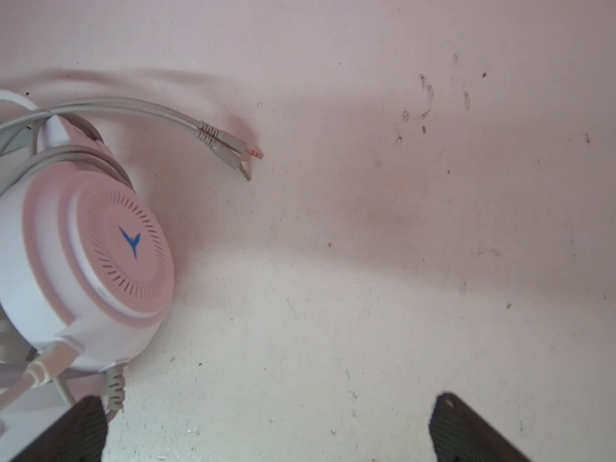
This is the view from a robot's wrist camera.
the white headset located at (95, 253) left or right of hand - left
fingertip plane to the white headset located at (95, 253) - 0.063 meters
tool-frame up/down offset to the white headset located at (95, 253) - up by 0.009 meters
